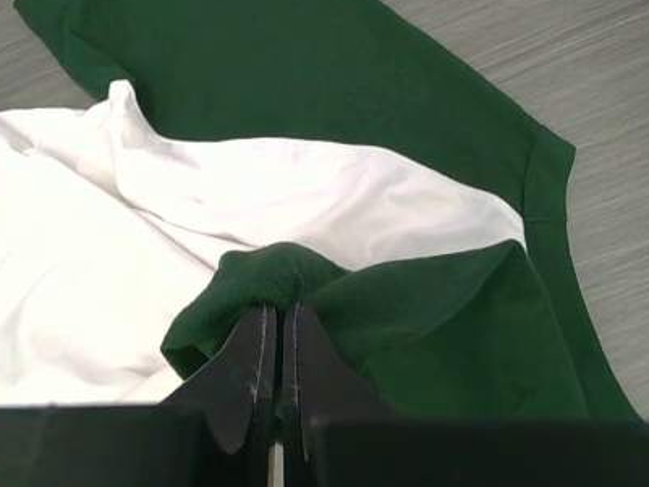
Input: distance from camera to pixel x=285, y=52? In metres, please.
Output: 0.448 m, roughly.
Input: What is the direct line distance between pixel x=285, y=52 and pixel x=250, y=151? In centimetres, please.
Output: Close to 7.7 cm.
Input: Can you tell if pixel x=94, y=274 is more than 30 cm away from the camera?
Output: yes
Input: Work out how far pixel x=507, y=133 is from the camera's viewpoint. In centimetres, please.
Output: Pixel x=507, y=133 sits about 41.0 cm away.
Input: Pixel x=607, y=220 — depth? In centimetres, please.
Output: 39.3 cm, roughly.
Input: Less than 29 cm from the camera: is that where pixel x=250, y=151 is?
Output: no
